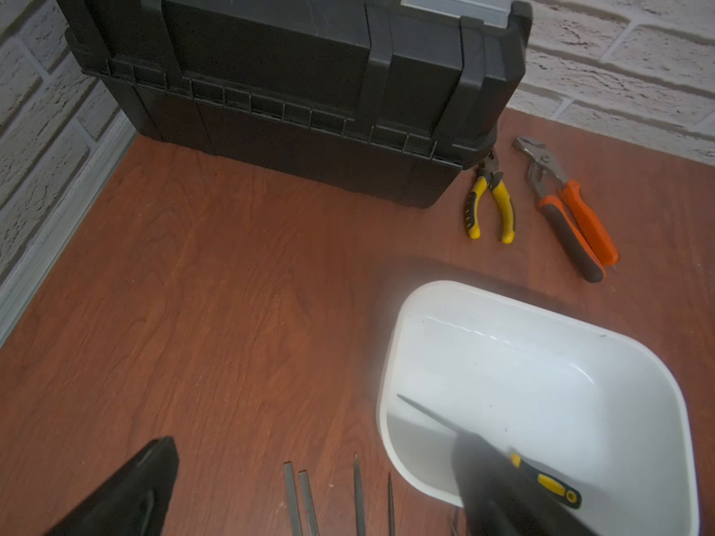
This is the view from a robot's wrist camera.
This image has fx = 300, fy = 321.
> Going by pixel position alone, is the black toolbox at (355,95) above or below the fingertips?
above
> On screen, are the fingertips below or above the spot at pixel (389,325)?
below
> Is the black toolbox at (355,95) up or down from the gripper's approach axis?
up
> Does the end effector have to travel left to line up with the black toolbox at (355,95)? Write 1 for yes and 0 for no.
0
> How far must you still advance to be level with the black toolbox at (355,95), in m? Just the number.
0.239
